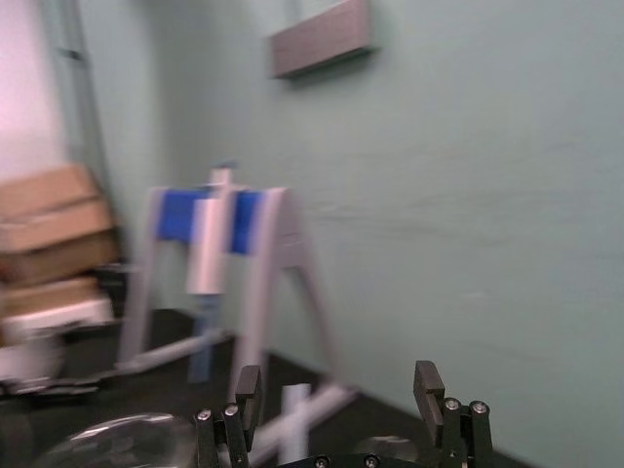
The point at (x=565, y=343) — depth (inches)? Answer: 22.1
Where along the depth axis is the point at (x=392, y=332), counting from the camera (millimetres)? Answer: 784
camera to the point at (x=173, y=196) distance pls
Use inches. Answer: 21.3
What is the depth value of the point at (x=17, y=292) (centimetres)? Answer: 149.3
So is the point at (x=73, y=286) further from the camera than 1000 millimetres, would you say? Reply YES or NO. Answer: YES
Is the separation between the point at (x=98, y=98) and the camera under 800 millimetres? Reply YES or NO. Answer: NO
